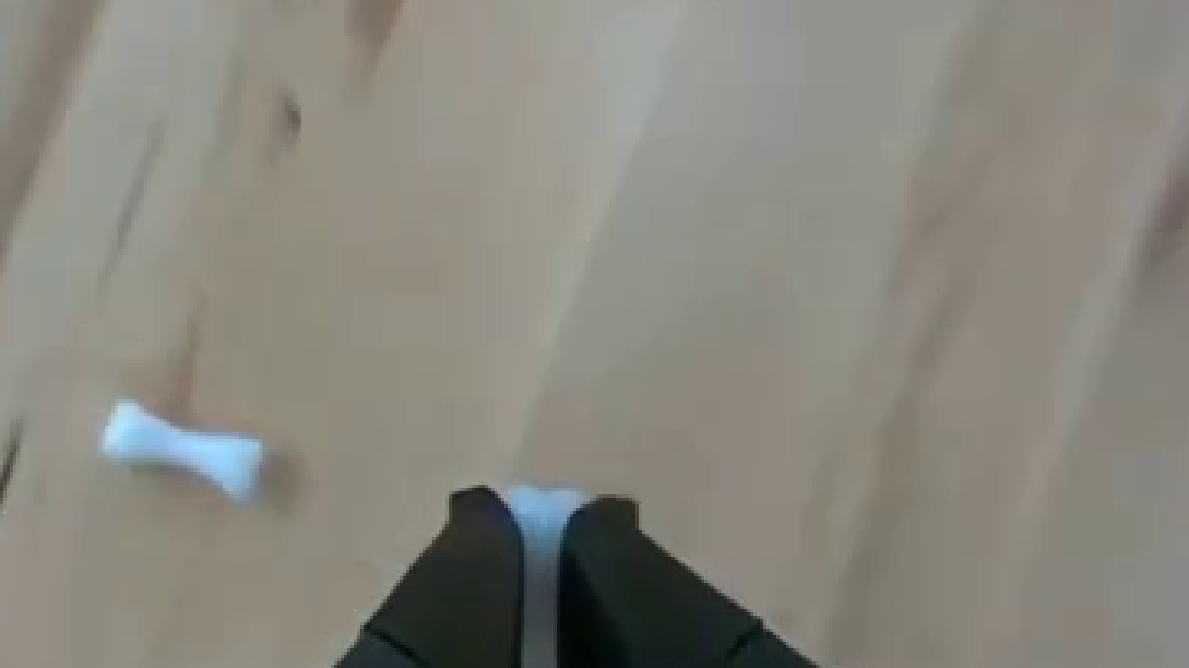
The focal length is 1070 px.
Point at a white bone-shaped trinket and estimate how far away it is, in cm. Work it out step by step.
Location: (181, 453)
Edge pixels: (104, 426), (261, 474)
Size in pixels = √((261 - 104)² + (474 - 426)²) = 164 px
Actual size ≈ 2.5 cm
Distance = focal length · actual size / size in pixels = 1070 · 2.5 / 164 = 16.3 cm
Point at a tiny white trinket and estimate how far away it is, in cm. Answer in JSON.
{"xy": [535, 515], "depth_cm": 9.8}
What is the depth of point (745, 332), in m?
0.171
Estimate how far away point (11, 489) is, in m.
0.163
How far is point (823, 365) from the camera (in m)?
0.173
